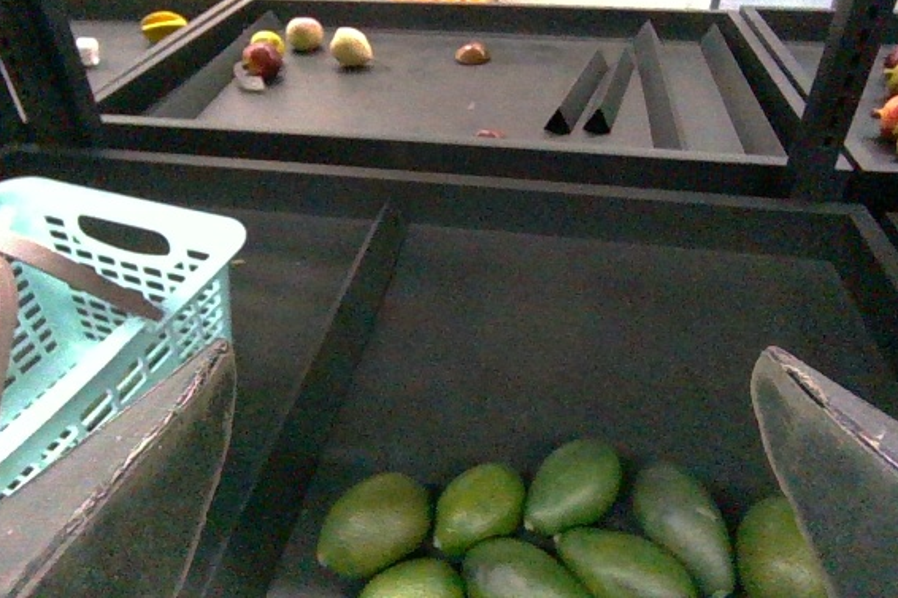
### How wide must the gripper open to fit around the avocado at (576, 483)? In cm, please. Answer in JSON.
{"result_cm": 7.5}

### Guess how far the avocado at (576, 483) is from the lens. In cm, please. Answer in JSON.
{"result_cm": 47.5}

